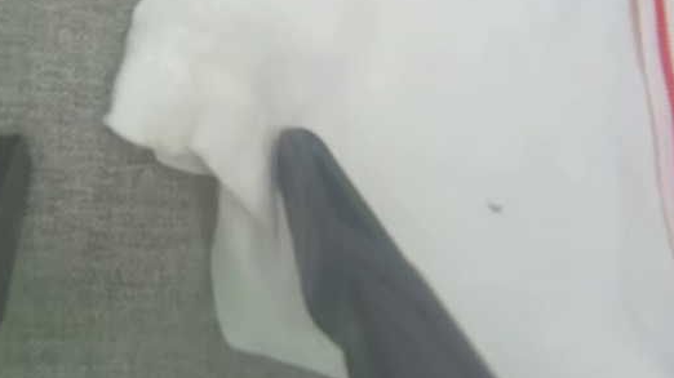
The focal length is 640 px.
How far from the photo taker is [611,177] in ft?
0.46

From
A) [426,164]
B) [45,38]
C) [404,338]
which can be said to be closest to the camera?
[404,338]

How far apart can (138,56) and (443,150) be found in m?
0.06

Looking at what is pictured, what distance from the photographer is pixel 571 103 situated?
13.7 cm

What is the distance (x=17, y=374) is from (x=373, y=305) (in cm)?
6.3

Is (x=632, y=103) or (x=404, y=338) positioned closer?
(x=404, y=338)

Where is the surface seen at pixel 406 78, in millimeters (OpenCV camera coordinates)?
(12, -21, 122)

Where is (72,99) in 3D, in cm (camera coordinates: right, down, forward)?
(-4.4, -1.5, 10.1)

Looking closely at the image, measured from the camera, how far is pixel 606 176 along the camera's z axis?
0.14 m

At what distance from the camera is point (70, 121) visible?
0.330 ft

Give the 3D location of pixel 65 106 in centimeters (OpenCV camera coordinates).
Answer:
(-4.5, -1.3, 10.0)

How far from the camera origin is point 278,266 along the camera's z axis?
0.11 metres

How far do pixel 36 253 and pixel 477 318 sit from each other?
0.262 ft

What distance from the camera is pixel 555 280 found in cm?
13.6

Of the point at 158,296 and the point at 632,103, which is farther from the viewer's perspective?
the point at 632,103

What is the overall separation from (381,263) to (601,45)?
85 millimetres

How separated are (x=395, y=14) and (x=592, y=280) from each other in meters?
0.06

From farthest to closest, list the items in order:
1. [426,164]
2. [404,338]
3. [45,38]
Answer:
[426,164] → [45,38] → [404,338]

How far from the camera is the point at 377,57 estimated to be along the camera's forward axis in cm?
11.9

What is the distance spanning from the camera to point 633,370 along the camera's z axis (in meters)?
0.14

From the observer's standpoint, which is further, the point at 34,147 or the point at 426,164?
the point at 426,164

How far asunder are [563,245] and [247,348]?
0.211ft

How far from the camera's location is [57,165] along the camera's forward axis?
0.10 metres
